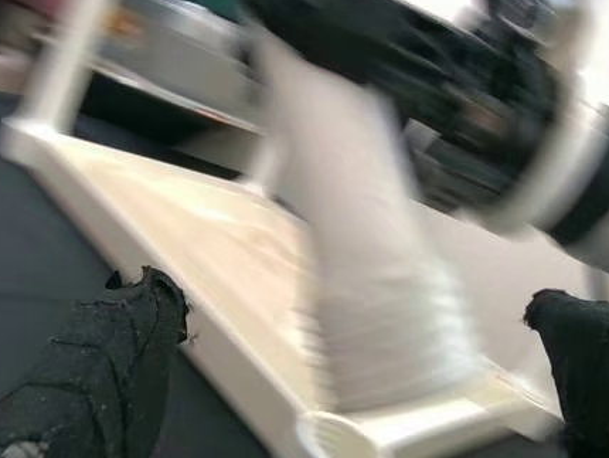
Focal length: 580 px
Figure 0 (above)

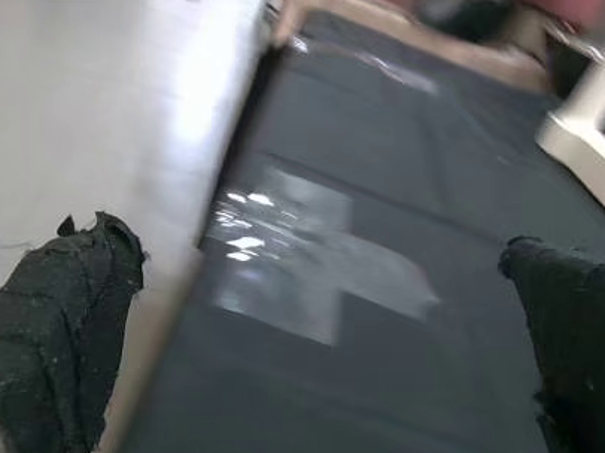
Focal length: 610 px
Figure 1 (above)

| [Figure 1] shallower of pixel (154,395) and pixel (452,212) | pixel (154,395) |
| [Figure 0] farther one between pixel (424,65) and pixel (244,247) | pixel (244,247) |
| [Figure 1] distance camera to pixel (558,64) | 39.3 inches |
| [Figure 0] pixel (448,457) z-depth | 18.0 inches |
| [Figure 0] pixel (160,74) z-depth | 36.0 inches |
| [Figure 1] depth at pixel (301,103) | 20.9 inches |
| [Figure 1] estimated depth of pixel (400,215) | 16.5 inches |
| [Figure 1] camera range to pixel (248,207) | 14.1 inches |
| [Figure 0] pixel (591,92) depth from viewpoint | 7.5 inches |
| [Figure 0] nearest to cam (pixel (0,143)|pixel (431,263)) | pixel (431,263) |
